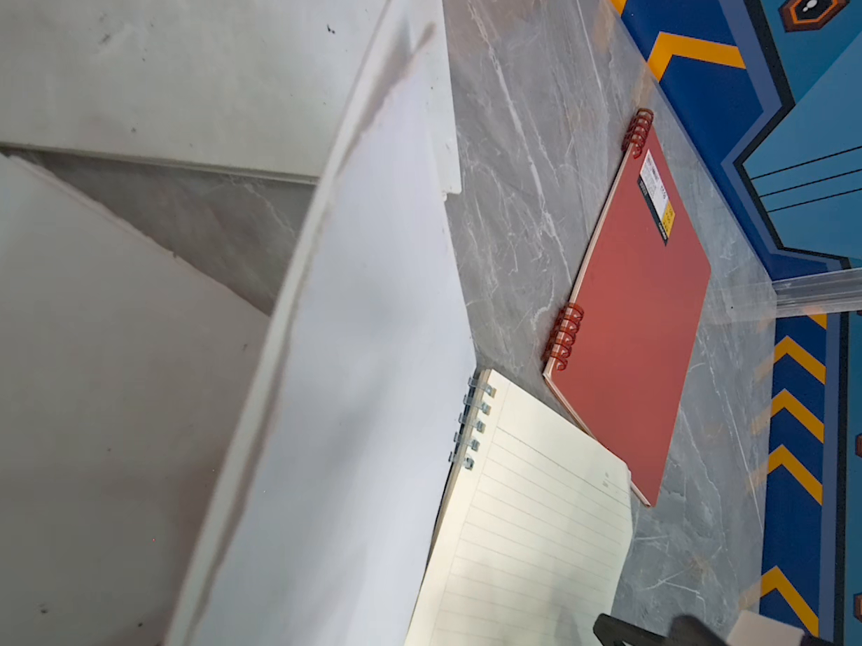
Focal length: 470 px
If the red notebook were moved to the opposite side of the gripper, would it then be to the right of the gripper from the camera's view?
No.
If the wrist turned the camera toward the red notebook, would it be turning left or right?
Right.
